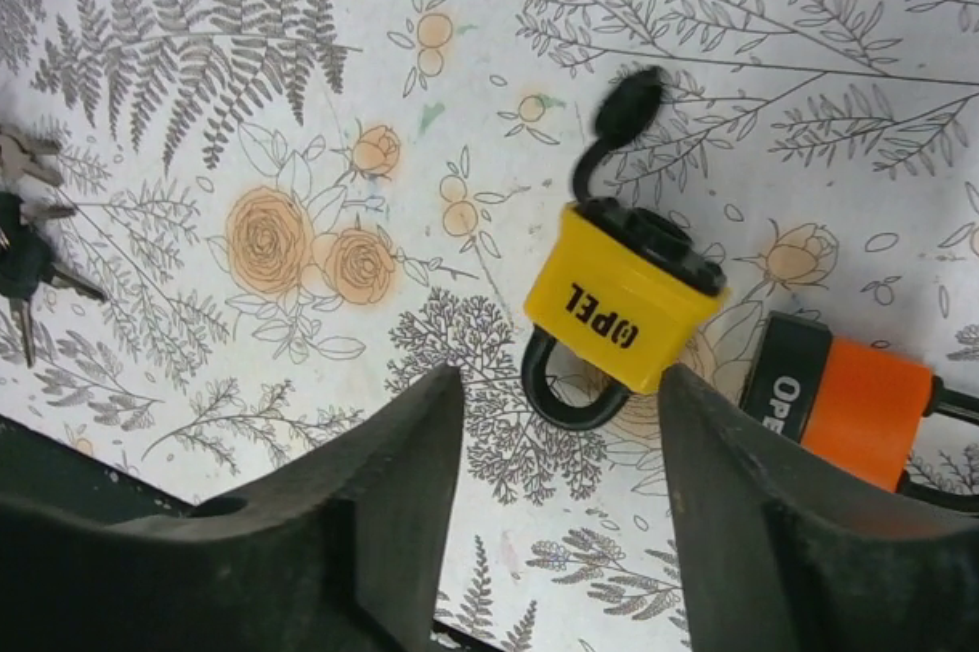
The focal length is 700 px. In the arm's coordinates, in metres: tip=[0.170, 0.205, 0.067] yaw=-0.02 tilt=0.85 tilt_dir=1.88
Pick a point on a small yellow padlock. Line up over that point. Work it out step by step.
Small yellow padlock: at (625, 294)
Going straight down, the gripper lands at: (611, 353)
Offset right in the image ≈ 0.004 m
Offset up in the image ≈ 0.016 m
Image right, in the arm's axes = (cos(yaw), sin(yaw)) = (cos(-0.02), sin(-0.02)) = (1.000, -0.020)
Image up, in the arm's axes = (-sin(yaw), cos(yaw)) = (0.020, 1.000)
Move = offset right × image right + offset up × image up = 0.004 × (1.000, -0.020) + 0.016 × (0.020, 1.000) = (0.004, 0.016) m
Target = tip + move = (0.170, 0.205) + (0.004, 0.016) = (0.174, 0.221) m
Distance to move = √(0.004² + 0.016²) = 0.016 m
Lined up to begin with (within 0.02 m)? 0.016 < 0.02, so yes
